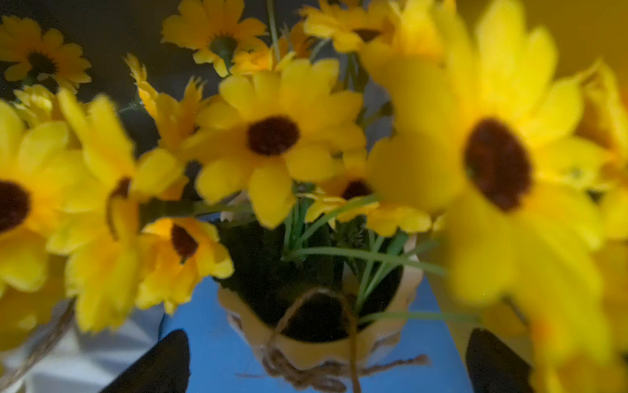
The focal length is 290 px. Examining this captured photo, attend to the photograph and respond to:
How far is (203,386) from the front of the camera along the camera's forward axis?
6.66 inches

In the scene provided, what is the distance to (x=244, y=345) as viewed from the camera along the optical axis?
0.178m

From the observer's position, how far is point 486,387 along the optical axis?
88 millimetres

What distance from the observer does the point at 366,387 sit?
0.532 feet

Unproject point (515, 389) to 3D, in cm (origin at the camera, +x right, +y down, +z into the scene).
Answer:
(5.2, 4.6, 7.3)

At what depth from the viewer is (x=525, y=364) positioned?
7.6 cm

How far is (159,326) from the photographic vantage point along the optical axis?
18.0 cm

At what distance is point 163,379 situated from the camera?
0.082 meters

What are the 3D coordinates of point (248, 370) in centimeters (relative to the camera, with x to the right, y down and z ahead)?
(-3.7, 9.2, 17.1)

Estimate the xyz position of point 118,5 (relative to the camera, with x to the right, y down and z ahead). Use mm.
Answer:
(-157, -144, 236)

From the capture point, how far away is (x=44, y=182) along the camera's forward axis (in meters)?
0.071

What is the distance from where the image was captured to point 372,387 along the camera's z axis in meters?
0.162
